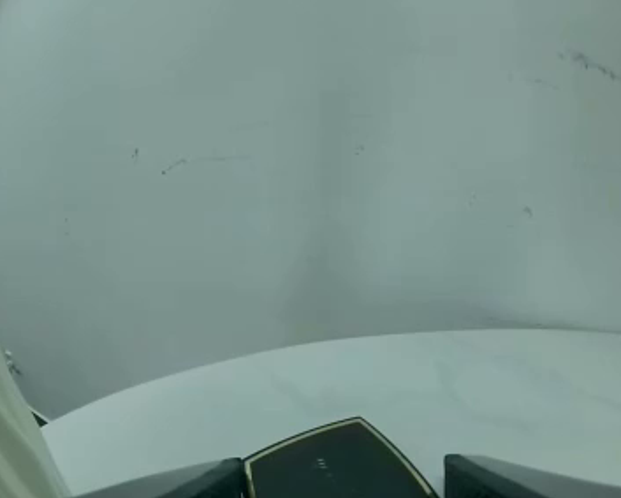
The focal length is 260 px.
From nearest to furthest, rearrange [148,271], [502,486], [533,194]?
[502,486], [533,194], [148,271]

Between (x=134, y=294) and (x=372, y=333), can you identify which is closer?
(x=372, y=333)

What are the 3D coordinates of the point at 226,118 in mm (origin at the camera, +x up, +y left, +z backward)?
(163, 103, -328)

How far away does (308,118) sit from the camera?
298 millimetres

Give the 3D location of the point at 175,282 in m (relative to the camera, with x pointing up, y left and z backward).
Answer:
(-0.043, 0.208, -0.393)

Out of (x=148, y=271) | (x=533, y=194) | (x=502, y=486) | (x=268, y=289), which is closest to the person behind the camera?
(x=502, y=486)

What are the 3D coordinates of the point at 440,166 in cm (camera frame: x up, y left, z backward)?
(9.1, -13.0, -26.2)

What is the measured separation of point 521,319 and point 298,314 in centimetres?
27.8

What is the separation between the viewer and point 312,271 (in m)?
0.321

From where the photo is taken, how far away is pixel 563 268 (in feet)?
0.746

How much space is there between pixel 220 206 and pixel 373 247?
0.198 m

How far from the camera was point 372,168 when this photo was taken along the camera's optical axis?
0.284 meters

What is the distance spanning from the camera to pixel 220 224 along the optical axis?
0.350 meters

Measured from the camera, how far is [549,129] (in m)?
0.219

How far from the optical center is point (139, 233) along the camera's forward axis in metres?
0.399

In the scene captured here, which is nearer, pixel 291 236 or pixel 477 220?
pixel 477 220

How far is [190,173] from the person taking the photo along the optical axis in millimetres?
354

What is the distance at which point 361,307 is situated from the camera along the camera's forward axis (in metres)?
0.308

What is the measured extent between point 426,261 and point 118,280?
0.501 meters

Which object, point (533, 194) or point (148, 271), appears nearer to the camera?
point (533, 194)

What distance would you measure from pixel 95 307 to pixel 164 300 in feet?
0.743

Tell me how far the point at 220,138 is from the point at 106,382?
640 mm

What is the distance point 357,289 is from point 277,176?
6.33 inches
